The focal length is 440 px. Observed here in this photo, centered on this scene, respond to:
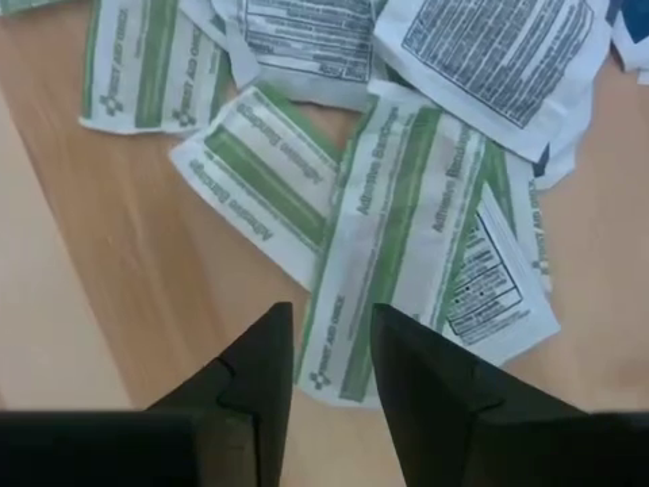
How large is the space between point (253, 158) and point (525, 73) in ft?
0.24

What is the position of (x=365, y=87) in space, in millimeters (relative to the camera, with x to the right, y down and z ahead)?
(10, -40, 113)

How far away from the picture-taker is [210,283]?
0.413 ft

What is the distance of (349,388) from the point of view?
0.13m

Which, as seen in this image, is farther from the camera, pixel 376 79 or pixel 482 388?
pixel 376 79

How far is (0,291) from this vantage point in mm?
123

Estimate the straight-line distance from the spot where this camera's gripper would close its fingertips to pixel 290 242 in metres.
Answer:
0.02

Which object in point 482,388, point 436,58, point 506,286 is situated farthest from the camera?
point 506,286

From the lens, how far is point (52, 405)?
129 millimetres

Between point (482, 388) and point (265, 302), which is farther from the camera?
point (265, 302)

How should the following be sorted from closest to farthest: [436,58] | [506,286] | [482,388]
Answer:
1. [482,388]
2. [436,58]
3. [506,286]

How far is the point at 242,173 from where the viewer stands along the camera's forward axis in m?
0.12

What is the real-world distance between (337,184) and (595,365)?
0.315ft

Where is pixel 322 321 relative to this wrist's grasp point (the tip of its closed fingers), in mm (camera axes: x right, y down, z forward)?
(-3, 4, 17)

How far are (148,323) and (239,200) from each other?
0.156ft

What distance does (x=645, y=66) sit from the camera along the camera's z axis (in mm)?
123

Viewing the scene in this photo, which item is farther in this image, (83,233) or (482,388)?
(83,233)

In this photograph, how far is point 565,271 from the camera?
0.13m

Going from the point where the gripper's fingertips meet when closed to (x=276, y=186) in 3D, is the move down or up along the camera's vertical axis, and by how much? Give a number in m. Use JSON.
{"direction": "up", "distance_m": 0.034}

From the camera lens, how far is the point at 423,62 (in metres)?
0.11

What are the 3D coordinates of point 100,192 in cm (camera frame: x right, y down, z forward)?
(-6.4, -1.4, 12.0)

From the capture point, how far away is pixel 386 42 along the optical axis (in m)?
0.11

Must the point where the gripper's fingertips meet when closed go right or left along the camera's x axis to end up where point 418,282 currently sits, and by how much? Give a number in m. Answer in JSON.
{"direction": "right", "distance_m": 0.024}

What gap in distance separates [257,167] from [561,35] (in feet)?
0.27

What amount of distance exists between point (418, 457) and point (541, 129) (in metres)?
0.09

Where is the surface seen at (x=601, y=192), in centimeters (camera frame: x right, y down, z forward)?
(7.8, -1.4, 12.9)
